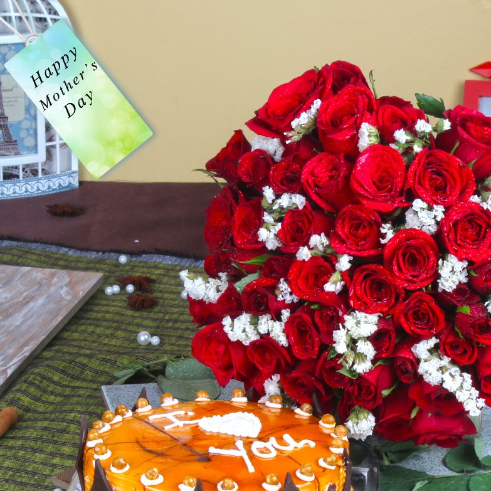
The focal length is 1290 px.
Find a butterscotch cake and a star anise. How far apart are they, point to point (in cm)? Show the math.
Butterscotch cake: at (215, 485), depth ≈ 88.1 cm
Star anise: at (64, 210), depth ≈ 149.1 cm
Gap in the image plane ≈ 32.4 cm
Depth gap = 149.1 − 88.1 = 61.0 cm
Distance = √(gap in the image plane² + depth gap²) = √(32.4² + 61.0²) = 69.1 cm
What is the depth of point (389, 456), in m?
1.02
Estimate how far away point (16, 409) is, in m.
1.15
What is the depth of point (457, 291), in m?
0.93
